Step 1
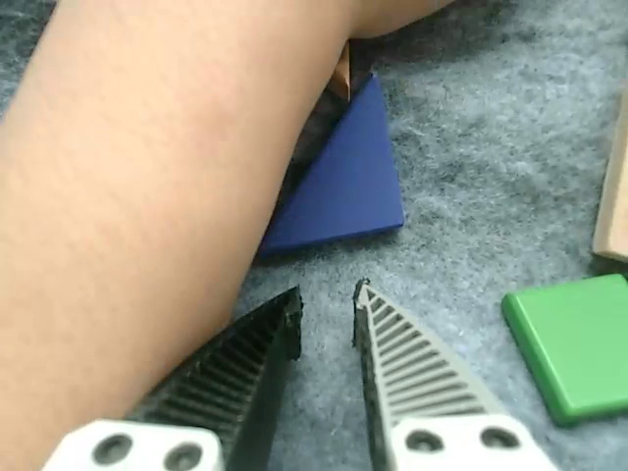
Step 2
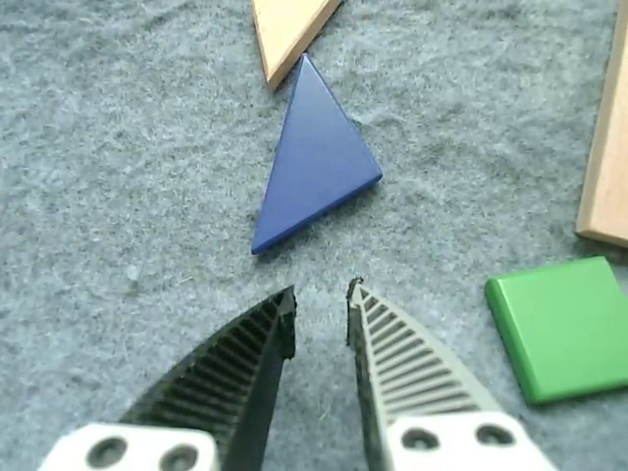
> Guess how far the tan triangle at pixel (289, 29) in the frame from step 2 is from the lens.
Roughly 144 millimeters.
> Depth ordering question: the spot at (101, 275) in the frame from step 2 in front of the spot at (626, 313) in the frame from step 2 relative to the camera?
no
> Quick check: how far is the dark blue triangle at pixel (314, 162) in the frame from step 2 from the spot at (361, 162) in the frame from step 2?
I'd say 15 millimeters.
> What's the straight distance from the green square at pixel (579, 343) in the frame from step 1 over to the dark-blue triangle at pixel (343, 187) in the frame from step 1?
Straight line: 79 millimeters.
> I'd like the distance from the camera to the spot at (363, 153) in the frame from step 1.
It's 137 millimeters away.
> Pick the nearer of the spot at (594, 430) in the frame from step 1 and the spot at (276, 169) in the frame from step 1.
The spot at (276, 169) in the frame from step 1 is closest.
